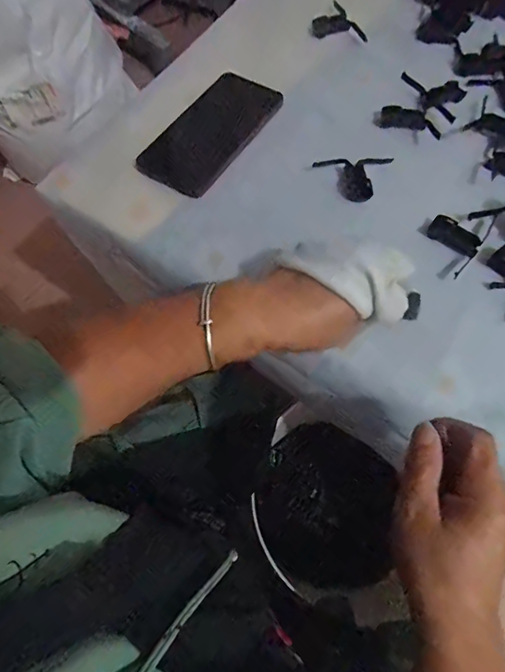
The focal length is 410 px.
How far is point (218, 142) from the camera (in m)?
0.42
